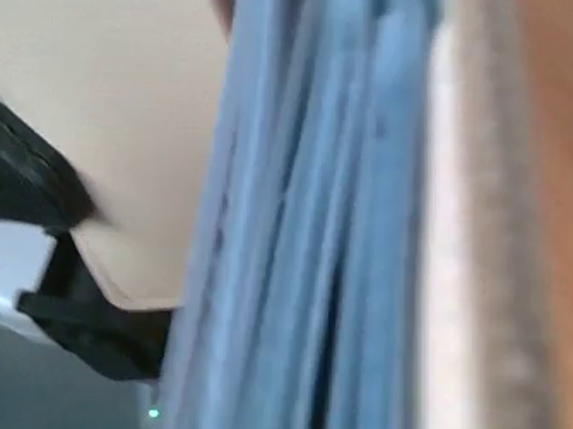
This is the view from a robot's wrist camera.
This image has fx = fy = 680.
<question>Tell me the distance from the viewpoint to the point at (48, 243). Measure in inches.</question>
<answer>15.2 in.</answer>
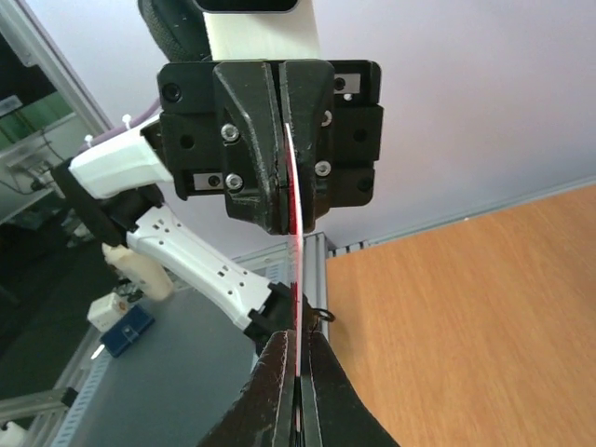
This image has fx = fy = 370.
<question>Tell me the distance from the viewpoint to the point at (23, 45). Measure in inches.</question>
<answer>23.4 in.</answer>
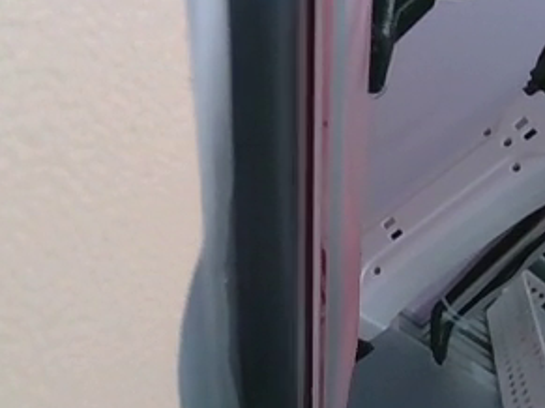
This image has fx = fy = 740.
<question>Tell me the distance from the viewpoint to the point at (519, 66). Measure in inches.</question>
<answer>28.9 in.</answer>
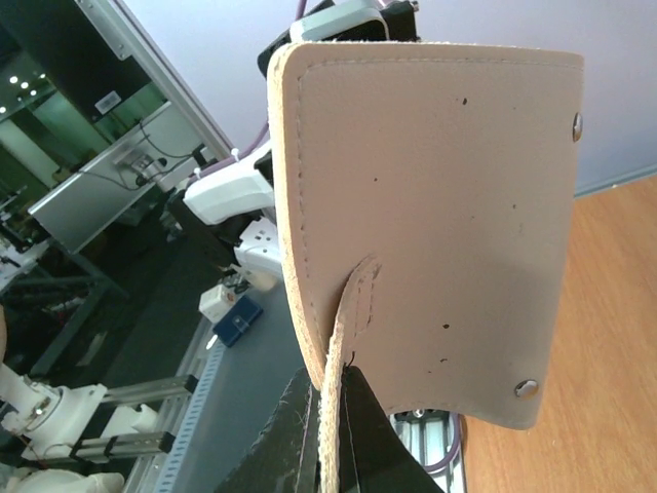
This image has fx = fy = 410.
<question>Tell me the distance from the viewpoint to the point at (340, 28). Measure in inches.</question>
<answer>7.3 in.</answer>
